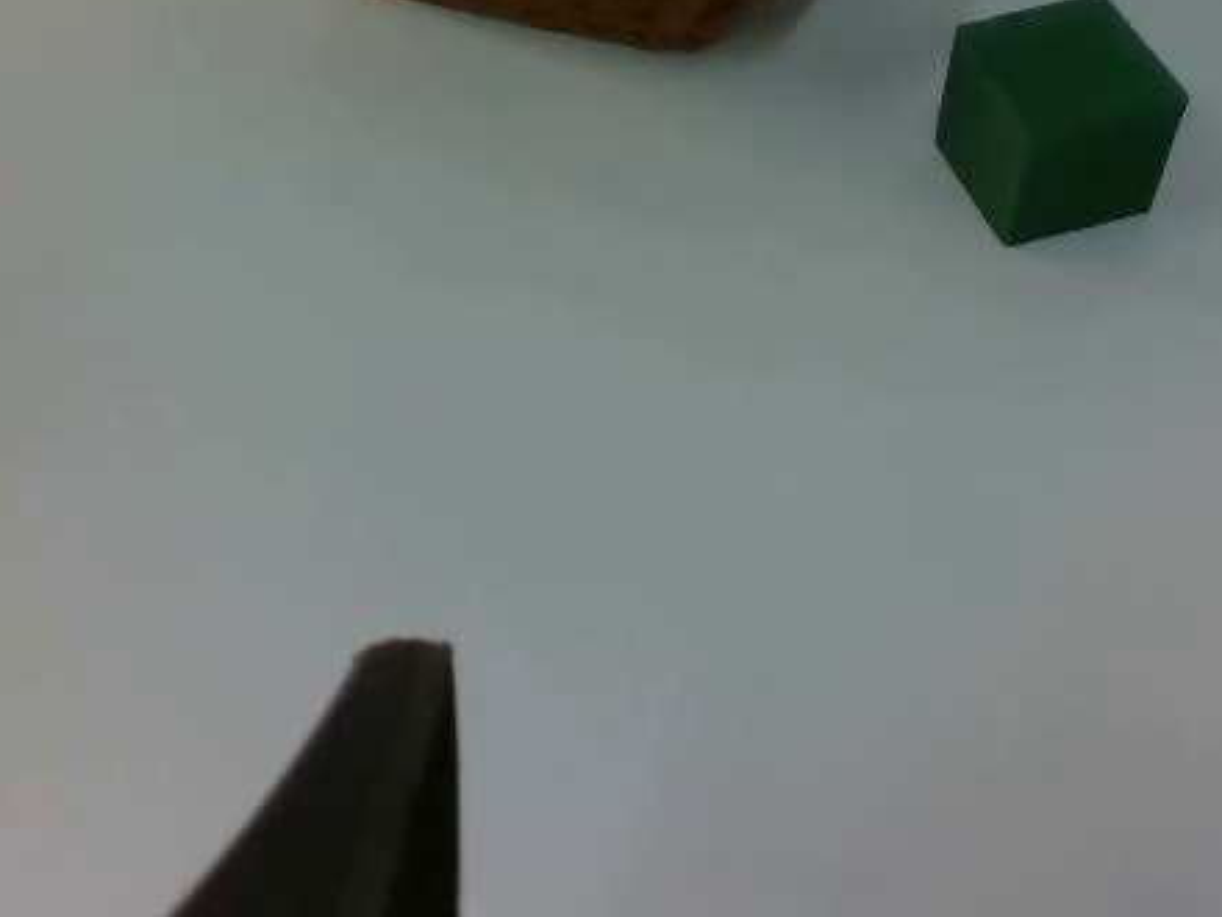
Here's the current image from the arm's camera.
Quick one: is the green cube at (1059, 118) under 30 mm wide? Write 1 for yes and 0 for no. 0
